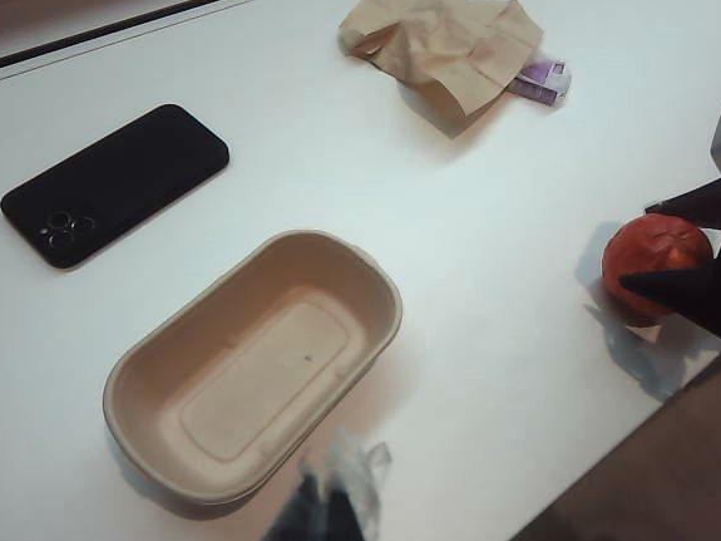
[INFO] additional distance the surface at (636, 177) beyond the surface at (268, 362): 12 cm
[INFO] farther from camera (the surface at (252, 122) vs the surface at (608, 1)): the surface at (608, 1)
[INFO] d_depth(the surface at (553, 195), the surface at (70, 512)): 16 cm
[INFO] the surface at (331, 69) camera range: 56 cm
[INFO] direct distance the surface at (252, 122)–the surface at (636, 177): 35 cm
